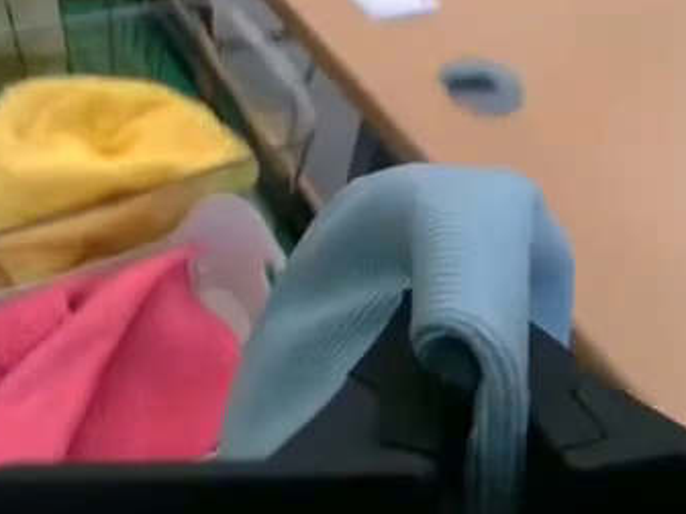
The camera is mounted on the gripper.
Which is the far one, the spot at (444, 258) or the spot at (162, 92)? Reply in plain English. Of the spot at (444, 258) and the spot at (162, 92), the one sitting further away is the spot at (162, 92).
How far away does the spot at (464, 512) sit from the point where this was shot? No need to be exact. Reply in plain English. The depth of the spot at (464, 512) is 3 in.
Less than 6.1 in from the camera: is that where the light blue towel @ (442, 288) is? Yep.
